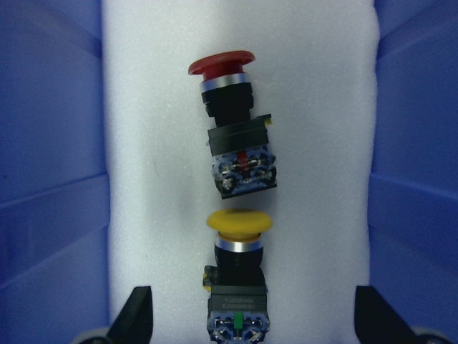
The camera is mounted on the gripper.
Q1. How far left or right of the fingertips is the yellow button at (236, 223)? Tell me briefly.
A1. Approximately 9 mm left.

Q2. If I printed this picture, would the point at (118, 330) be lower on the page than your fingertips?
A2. Yes.

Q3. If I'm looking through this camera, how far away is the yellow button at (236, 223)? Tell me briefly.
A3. The yellow button at (236, 223) sits about 188 mm away.

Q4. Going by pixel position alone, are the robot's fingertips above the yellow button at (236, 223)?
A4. No.

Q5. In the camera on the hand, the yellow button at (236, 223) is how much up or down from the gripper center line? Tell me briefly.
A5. About 26 mm up.

